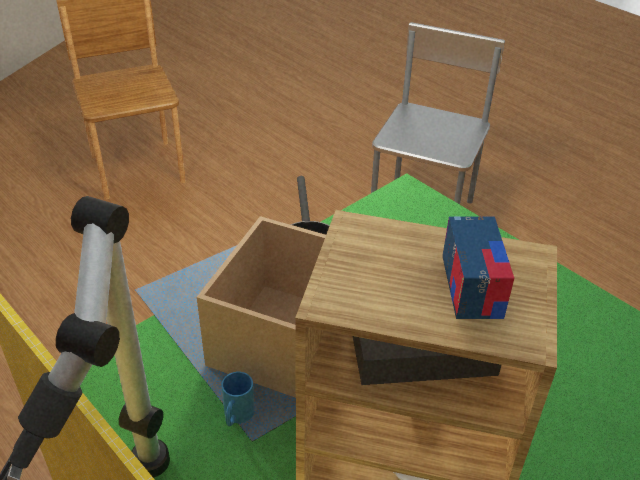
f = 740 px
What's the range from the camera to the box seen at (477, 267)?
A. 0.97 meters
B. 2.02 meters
A. 0.97 meters
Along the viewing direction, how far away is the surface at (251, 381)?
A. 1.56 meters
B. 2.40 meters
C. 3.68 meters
A. 1.56 meters
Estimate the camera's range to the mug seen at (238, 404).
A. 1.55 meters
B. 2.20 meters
A. 1.55 meters
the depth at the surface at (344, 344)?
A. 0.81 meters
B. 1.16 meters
B. 1.16 meters
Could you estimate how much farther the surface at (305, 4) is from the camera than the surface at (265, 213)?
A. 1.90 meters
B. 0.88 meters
A. 1.90 meters
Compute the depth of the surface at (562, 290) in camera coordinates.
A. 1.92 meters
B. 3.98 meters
A. 1.92 meters
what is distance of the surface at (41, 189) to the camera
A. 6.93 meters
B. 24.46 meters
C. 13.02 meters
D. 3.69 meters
D. 3.69 meters
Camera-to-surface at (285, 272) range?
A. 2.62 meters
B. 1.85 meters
B. 1.85 meters
